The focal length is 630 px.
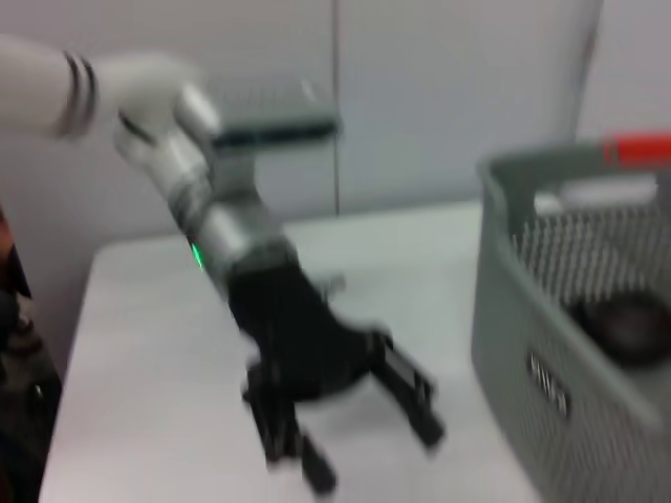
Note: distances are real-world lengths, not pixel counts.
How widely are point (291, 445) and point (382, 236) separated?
0.414 meters

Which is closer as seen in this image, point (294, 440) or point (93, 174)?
point (294, 440)

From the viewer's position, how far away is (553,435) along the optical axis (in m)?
0.404

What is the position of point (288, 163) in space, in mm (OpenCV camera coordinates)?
(-65, -112, 774)

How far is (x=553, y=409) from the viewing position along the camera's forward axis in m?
0.396

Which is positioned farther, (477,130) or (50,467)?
(477,130)

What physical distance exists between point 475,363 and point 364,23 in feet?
1.290

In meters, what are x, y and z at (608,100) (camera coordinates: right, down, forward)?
(0.316, -0.184, 0.761)

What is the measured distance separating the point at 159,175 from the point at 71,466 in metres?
0.225

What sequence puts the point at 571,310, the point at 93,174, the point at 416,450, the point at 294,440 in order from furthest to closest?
the point at 93,174
the point at 571,310
the point at 416,450
the point at 294,440

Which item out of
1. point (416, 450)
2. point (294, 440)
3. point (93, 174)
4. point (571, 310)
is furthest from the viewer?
point (93, 174)

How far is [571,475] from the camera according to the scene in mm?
388

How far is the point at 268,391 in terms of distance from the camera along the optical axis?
34.2 centimetres

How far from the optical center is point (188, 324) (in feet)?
1.989

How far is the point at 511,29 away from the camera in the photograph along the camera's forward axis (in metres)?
0.746

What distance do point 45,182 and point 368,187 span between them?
1.249 feet

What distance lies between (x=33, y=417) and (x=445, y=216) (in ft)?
3.652

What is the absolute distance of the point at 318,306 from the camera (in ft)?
1.209

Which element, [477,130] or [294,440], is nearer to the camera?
[294,440]

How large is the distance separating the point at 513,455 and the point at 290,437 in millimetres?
197

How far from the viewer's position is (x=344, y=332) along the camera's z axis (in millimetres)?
362

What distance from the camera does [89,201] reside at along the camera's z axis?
0.746 metres

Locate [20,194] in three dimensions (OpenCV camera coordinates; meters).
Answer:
(-0.364, -0.069, 0.727)
